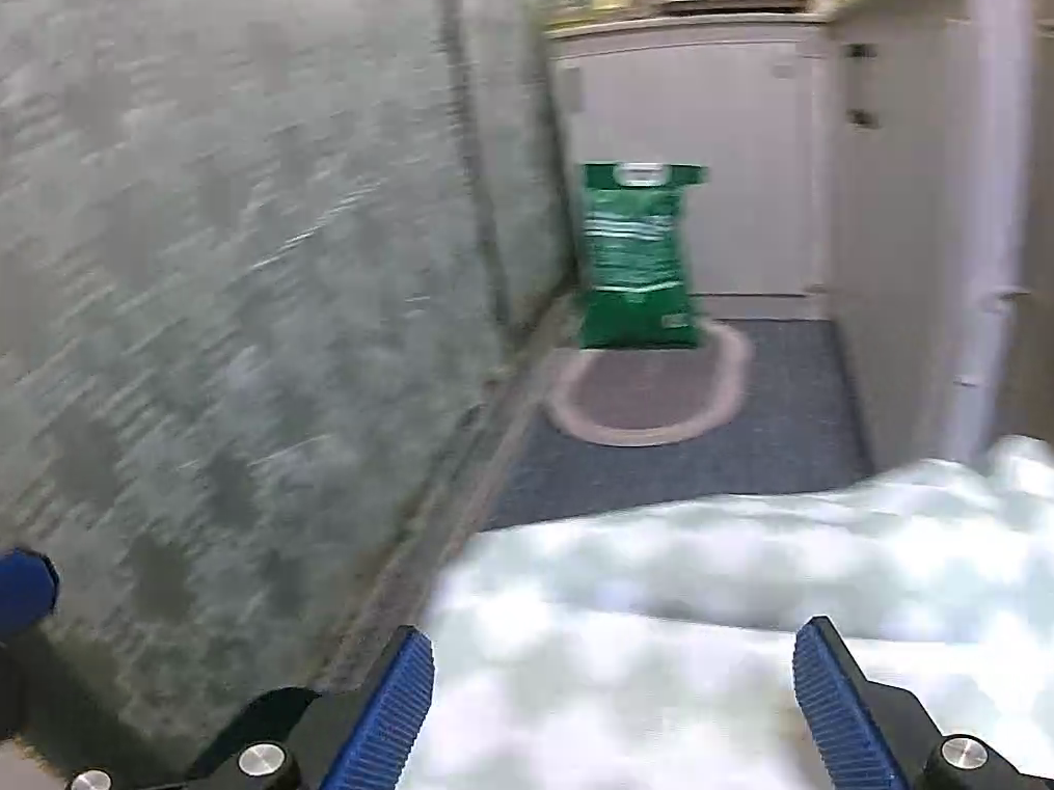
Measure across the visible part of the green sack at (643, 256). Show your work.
Real size: about 21.3 cm
Opposite edges: (583, 255), (681, 257)
Size in the image = sqrt((681 - 583)^2 + (257 - 255)^2) = 98 px
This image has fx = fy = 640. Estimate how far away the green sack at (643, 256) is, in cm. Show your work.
Distance from the camera = focal length * real size / size in the image = 640 * 21.3 / 98 = 139.1 cm
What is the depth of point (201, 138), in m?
0.41
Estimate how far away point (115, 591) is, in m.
0.36
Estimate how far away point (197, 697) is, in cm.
43.2
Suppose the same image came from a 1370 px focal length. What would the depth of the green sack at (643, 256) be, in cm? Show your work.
Distance from the camera = focal length * real size / size in the image = 1370 * 21.3 / 98 = 297.8 cm
